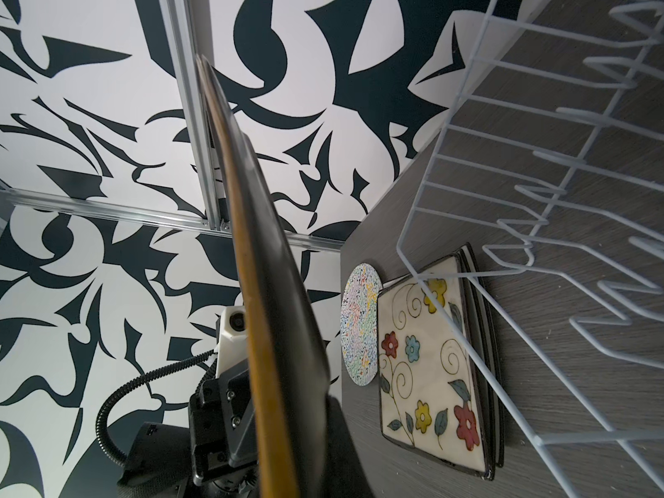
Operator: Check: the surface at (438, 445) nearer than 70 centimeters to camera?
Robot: Yes.
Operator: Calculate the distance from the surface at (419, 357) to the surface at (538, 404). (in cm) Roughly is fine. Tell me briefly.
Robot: The surface at (538, 404) lies at a distance from the surface at (419, 357) of about 14 centimeters.
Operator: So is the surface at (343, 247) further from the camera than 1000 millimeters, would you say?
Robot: No.
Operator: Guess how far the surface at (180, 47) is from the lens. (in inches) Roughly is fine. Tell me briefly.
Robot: In camera coordinates, the surface at (180, 47) has a depth of 14 inches.
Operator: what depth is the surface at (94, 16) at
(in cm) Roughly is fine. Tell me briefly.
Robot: Measured from the camera, the surface at (94, 16) is 35 centimeters away.
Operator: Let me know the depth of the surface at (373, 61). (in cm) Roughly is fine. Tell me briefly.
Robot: In camera coordinates, the surface at (373, 61) has a depth of 42 centimeters.
